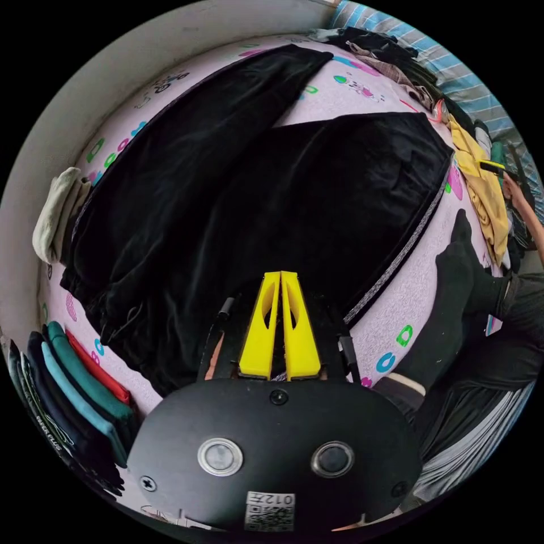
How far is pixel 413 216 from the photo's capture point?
9.82 inches

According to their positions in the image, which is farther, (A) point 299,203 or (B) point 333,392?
(A) point 299,203

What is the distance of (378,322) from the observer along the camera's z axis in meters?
0.251

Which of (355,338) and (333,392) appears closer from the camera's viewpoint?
(333,392)

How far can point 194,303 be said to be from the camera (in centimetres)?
23.3

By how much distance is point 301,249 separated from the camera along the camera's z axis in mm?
241

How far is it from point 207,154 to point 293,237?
8.11 inches

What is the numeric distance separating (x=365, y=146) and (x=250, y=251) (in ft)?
1.099

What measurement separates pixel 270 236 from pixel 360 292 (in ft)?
0.560

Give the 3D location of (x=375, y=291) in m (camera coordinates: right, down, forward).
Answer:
(0.175, 0.027, 0.244)

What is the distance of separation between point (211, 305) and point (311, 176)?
0.884 ft

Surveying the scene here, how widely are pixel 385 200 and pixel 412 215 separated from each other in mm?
79

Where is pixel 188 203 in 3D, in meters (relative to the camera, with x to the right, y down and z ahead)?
(-0.136, -0.114, 0.216)

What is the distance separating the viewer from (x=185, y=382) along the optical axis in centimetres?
23.2

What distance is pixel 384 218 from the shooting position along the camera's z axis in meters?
0.246

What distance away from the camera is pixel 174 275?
22.6cm

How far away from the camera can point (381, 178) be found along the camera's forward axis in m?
0.247

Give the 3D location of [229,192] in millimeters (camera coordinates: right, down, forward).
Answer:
(-73, -131, 228)

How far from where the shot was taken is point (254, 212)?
0.773ft

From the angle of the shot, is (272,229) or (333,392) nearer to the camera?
(333,392)

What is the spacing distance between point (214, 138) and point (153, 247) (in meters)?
0.214
